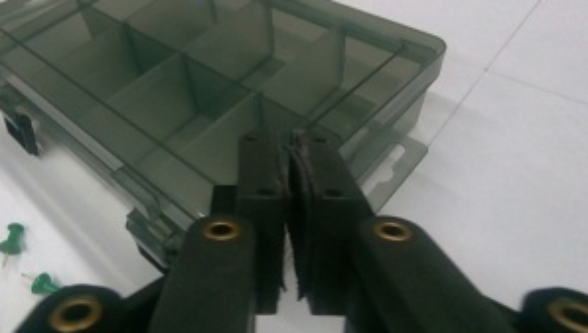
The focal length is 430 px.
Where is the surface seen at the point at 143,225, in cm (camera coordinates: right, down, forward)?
(-5.4, 2.1, 14.8)

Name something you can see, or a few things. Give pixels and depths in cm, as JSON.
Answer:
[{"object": "pins", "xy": [12, 241], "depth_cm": 17.7}, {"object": "box", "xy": [196, 56], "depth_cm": 20.6}]

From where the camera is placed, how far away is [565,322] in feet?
0.196

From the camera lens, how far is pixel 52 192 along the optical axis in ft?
0.655

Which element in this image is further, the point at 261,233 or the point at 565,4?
the point at 565,4

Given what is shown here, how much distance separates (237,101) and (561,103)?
0.160 m

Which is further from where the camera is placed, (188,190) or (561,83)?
(561,83)

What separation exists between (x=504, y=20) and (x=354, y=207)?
24.5 cm

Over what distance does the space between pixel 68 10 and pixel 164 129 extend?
97mm

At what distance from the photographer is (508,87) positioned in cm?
23.4

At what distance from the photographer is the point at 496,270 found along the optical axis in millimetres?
171

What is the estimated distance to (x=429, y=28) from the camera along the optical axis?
10.60 inches

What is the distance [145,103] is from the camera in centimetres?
19.3

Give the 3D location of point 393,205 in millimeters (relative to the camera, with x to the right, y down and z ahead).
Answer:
(42, 17, 189)

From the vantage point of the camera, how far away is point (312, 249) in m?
0.079

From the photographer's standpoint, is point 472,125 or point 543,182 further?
point 472,125

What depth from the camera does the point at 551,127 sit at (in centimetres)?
21.5

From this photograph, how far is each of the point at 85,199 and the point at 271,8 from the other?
13.7 cm
